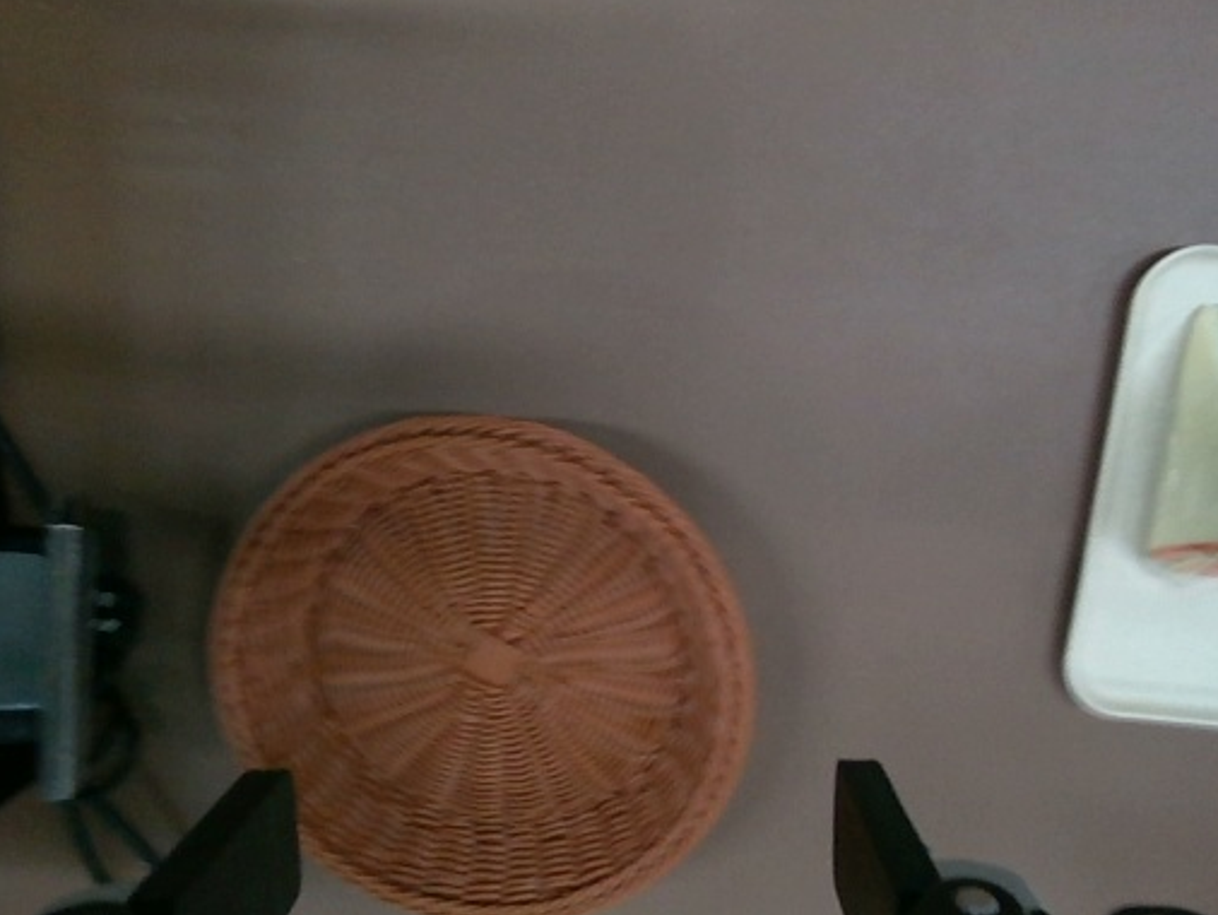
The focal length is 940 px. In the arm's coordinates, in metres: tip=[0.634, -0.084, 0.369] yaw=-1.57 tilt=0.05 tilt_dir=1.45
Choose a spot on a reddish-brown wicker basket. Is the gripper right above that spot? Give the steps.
Reddish-brown wicker basket: pixel (482, 639)
Spot straight below the gripper: (704, 455)
Error right in the picture ≈ -0.128 m
Error up in the picture ≈ -0.105 m
Picture right, in the arm's axes = (cos(yaw), sin(yaw)) = (cos(-1.57), sin(-1.57)) = (0.001, -1.000)
Picture up, in the arm's axes = (-sin(yaw), cos(yaw)) = (1.000, 0.001)
Move = error right × picture right + error up × picture up = -0.128 × (0.001, -1.000) + (-0.105) × (1.000, 0.001) = (-0.105, 0.128) m
Goal = tip + move = (0.634, -0.084) + (-0.105, 0.128) = (0.529, 0.044) m
Length of the move = √((-0.105)² + 0.128²) = 0.166 m
Lined up (within 0.02 m)? 0.166 ≥ 0.02, so no
